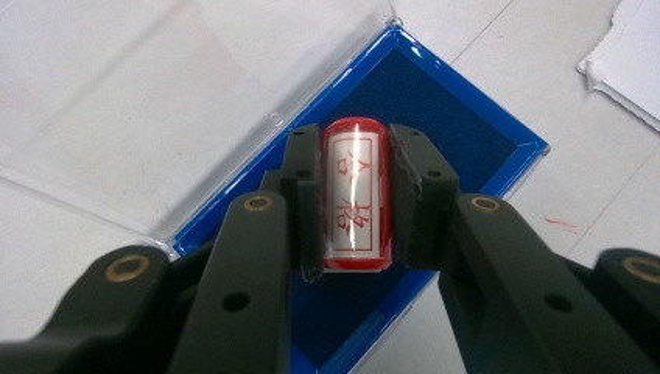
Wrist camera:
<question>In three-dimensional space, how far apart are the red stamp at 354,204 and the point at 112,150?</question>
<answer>12.4 centimetres.</answer>
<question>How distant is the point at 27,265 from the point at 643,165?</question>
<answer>27.4 centimetres.</answer>
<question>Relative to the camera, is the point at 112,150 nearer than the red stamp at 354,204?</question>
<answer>Nope.</answer>
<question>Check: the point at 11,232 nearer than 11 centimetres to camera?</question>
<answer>Nope.</answer>
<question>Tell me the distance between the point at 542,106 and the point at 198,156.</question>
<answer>15.9 centimetres.</answer>
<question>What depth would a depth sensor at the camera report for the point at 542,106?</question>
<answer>15.3 centimetres.</answer>
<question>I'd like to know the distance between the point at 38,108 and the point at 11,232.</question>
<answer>6.0 centimetres.</answer>
